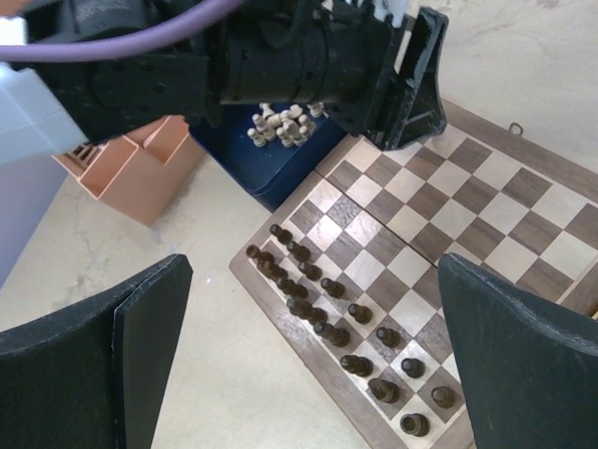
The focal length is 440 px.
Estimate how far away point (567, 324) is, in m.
0.085
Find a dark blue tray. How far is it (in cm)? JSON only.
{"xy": [222, 140], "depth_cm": 61.1}
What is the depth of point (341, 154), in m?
0.480
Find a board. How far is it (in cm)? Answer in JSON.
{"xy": [476, 195], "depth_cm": 39.3}
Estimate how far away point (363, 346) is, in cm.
37.9
